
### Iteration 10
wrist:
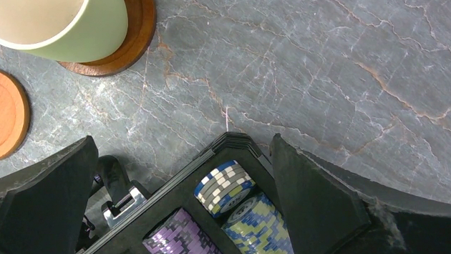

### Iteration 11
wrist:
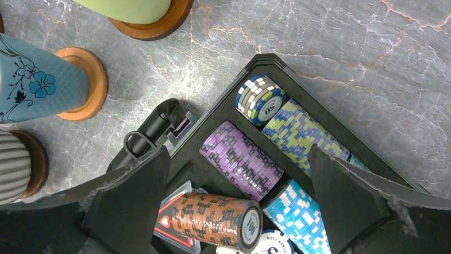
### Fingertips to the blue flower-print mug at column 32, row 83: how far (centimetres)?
20.1

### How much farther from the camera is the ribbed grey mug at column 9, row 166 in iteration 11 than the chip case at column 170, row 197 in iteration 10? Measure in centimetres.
4.9

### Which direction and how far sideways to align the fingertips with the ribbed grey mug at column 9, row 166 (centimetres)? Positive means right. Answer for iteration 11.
-25.8

